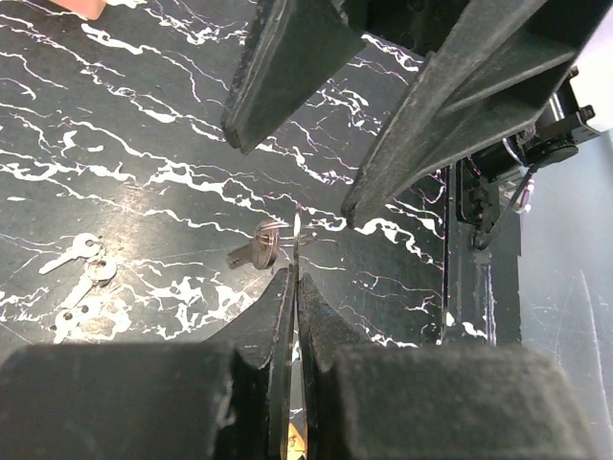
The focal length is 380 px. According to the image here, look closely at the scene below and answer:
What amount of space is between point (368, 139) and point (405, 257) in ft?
0.472

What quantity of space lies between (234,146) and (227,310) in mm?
218

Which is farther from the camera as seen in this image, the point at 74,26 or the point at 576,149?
the point at 576,149

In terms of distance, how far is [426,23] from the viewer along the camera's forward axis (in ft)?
0.438

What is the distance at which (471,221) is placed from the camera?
18.59 inches

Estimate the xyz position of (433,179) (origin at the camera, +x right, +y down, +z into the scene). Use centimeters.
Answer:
(16.8, -6.6, 47.0)

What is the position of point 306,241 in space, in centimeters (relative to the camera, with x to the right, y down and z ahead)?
(0.7, 0.9, 34.4)

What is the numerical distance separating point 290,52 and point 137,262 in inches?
9.23

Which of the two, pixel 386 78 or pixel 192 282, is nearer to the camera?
pixel 192 282

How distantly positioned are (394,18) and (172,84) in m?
0.271

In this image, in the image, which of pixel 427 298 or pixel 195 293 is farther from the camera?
pixel 427 298

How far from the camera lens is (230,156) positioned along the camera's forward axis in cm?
35.9

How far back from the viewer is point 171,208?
32.1 centimetres

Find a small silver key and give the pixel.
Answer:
[298, 228]

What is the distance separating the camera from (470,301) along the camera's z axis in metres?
0.439

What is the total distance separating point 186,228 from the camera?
1.055ft

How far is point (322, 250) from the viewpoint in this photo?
1.224 feet

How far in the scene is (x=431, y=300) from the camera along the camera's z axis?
0.414 metres
